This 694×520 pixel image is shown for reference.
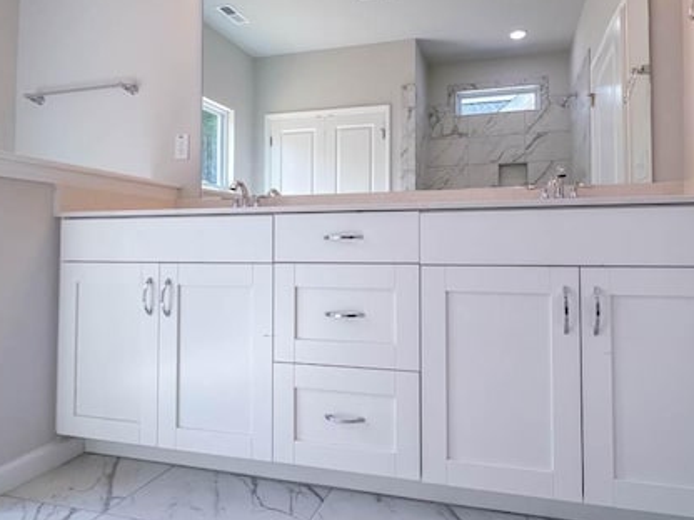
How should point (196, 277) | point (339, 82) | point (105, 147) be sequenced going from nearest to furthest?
point (196, 277) < point (339, 82) < point (105, 147)

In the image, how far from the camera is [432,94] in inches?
68.6

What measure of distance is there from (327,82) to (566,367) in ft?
4.70

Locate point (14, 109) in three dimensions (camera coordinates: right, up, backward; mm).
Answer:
(-1702, 797, -2576)

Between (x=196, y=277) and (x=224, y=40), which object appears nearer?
(x=196, y=277)

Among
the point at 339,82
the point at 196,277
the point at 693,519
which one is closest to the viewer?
the point at 693,519

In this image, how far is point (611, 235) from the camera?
1.08 m

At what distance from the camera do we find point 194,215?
153 centimetres

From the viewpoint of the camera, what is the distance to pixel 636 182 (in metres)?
1.46

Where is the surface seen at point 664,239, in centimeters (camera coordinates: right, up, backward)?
(78, 5, -104)

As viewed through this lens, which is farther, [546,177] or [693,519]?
[546,177]

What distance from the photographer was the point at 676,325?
1.04m

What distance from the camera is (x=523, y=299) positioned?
1166 mm

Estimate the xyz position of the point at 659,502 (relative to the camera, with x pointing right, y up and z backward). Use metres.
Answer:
(0.76, -0.58, -1.06)

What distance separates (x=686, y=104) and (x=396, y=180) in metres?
1.05

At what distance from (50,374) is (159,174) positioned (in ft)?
3.05

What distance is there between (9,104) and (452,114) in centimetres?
230

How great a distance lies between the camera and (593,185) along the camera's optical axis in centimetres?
152

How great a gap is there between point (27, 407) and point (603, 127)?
217cm

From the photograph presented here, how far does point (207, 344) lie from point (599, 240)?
119 centimetres

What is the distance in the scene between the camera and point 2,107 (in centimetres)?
253

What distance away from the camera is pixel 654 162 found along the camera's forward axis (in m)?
1.44
